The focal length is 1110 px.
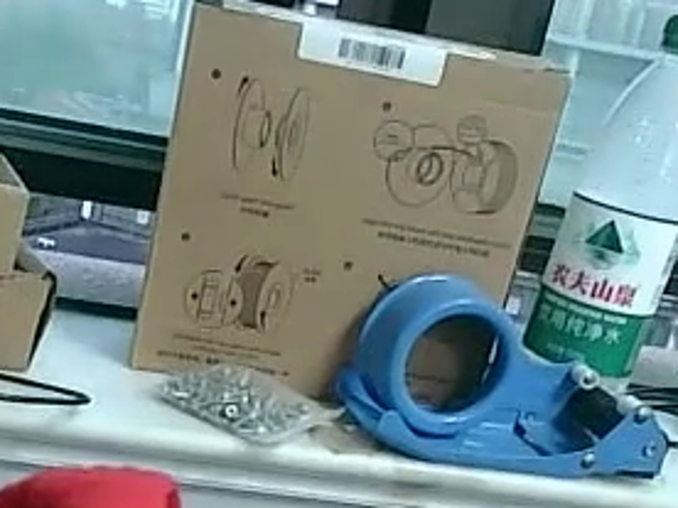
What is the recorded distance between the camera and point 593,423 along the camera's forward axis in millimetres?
586

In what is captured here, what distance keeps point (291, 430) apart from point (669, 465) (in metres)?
0.214

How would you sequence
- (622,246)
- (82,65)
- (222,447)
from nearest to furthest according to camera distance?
(222,447), (622,246), (82,65)

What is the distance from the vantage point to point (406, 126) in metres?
0.579

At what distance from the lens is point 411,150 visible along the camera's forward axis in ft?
1.912

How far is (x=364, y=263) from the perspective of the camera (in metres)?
0.591

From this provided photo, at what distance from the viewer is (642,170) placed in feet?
2.170

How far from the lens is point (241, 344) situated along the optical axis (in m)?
0.590

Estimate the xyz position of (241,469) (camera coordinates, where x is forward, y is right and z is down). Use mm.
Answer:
(523, -45, 102)

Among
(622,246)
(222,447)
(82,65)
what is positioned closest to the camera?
(222,447)

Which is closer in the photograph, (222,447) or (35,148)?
(222,447)

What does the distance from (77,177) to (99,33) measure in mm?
159

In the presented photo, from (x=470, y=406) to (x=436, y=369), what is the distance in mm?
37

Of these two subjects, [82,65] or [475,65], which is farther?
[82,65]

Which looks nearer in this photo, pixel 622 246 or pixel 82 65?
pixel 622 246

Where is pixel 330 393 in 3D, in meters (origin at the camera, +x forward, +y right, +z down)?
(0.604, -0.004, 0.075)

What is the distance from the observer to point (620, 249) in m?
0.664

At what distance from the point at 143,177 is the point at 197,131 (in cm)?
16.2

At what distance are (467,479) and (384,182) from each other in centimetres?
15.4

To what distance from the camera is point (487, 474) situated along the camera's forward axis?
55.6cm

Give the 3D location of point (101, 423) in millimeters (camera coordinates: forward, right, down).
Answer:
(516, -111, 80)

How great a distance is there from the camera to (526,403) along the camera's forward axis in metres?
0.590

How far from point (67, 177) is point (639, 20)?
437 millimetres
